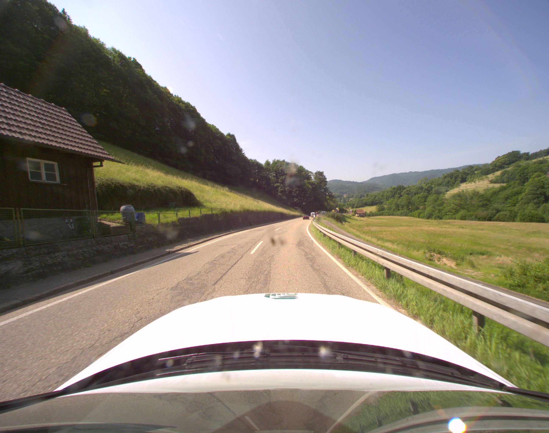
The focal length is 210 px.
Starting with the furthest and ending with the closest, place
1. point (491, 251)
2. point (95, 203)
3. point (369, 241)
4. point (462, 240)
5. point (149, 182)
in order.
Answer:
1. point (462, 240)
2. point (491, 251)
3. point (369, 241)
4. point (149, 182)
5. point (95, 203)

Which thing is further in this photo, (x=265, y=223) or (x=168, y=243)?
(x=265, y=223)

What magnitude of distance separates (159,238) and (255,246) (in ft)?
16.4

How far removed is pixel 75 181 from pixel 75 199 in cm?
71

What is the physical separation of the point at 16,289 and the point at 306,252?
25.8 feet

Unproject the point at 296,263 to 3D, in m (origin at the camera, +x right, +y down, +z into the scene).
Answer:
(0.58, 1.50, 6.42)

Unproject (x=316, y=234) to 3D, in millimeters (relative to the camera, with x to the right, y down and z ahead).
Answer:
(2606, 1292, 14093)

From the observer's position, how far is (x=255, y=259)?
724 cm

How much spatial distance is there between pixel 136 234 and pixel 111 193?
20.6ft

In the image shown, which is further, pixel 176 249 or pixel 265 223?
pixel 265 223

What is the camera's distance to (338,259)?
698cm

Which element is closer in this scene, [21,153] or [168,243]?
[21,153]

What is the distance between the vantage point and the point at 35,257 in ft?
16.6

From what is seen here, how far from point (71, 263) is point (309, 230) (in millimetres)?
15549

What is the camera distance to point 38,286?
4696mm

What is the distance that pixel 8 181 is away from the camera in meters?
6.26

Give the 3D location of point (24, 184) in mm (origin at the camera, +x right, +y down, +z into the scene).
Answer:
(-8152, -971, 6600)

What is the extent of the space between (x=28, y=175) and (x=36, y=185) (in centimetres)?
34

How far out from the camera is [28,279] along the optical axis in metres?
4.84

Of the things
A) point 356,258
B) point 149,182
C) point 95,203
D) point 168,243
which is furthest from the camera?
point 149,182

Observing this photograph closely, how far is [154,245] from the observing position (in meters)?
9.95

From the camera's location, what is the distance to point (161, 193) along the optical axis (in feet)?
55.7

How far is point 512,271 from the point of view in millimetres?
19438
